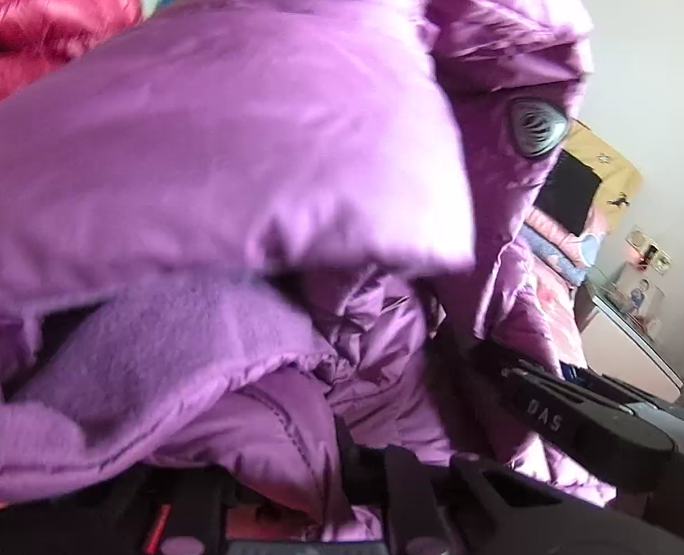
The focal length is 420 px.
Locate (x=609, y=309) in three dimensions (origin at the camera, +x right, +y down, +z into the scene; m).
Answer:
(0.994, 0.088, 1.308)

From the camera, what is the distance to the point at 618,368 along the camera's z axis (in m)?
1.305

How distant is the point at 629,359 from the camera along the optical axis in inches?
50.42

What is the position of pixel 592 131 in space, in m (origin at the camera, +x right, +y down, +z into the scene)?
(1.104, -0.668, 1.511)

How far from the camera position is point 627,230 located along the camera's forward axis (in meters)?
1.533

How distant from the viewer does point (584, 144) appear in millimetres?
1531

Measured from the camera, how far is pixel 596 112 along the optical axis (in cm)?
148.7

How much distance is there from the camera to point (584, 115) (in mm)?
1516

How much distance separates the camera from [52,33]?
0.838 ft

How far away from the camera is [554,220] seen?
1322mm

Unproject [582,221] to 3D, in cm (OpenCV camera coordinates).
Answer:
(87.6, -22.5, 133.0)

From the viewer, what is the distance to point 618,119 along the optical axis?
1.443 m
